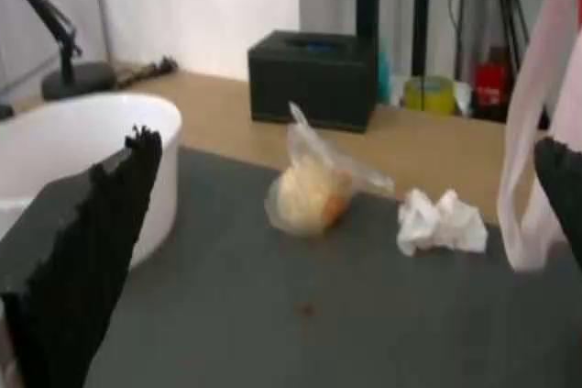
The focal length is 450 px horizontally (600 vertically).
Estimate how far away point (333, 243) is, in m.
0.50
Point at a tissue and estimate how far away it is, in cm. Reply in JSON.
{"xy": [442, 220], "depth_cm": 48.7}
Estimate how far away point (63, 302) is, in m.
0.08
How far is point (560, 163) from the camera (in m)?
0.11
